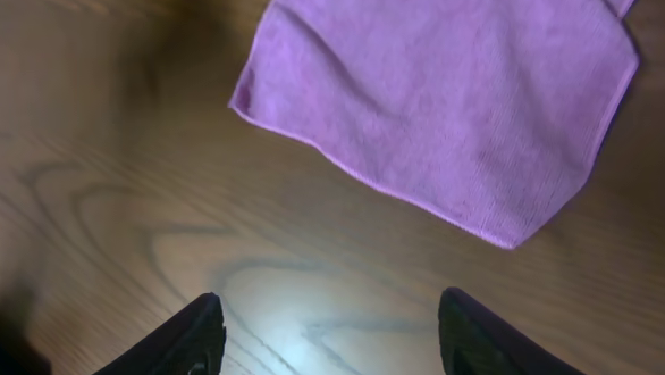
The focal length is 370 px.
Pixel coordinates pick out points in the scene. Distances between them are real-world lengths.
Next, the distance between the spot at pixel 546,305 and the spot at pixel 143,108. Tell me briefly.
Somewhere around 395 mm.

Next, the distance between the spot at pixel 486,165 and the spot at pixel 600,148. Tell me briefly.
Somewhere around 69 mm.

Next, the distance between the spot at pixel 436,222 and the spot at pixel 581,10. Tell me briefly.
Somewhere around 174 mm.

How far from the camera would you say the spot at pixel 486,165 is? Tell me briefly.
Estimated at 256 mm.

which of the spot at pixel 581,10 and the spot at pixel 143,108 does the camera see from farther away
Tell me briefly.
The spot at pixel 143,108, I'd say.

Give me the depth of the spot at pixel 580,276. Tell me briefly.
Approximately 227 mm.

